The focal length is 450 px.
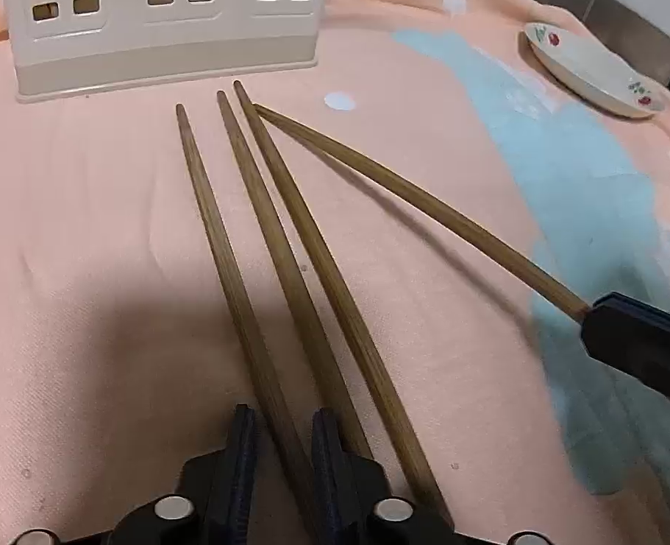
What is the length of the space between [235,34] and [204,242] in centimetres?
14.6

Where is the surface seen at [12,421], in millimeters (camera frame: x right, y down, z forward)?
(-92, 42, 100)

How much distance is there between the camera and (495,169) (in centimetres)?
24.7

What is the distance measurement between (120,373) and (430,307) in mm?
110

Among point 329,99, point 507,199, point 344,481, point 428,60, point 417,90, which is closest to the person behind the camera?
point 344,481

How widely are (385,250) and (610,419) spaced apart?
118mm

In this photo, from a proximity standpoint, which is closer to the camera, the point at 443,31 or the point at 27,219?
the point at 27,219

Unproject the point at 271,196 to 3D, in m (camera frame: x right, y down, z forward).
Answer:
(-0.026, -0.032, 0.185)

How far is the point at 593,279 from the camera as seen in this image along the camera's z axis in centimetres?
20.7

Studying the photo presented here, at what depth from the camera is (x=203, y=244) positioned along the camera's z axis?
159mm

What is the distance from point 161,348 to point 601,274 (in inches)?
8.43

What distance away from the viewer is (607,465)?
14.0 cm

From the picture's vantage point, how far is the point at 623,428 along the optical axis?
0.500ft

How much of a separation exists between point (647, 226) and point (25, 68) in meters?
0.401

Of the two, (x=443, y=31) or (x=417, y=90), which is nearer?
(x=417, y=90)

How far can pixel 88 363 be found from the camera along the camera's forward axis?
0.392 ft

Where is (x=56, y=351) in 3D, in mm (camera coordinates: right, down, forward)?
(-85, 23, 119)

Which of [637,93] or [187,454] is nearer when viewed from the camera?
[187,454]

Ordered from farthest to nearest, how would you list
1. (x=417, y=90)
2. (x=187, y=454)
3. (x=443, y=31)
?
(x=443, y=31)
(x=417, y=90)
(x=187, y=454)

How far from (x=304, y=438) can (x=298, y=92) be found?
198mm

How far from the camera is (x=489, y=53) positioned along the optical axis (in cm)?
40.5

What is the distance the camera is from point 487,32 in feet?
1.452

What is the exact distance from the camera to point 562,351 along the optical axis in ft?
0.557
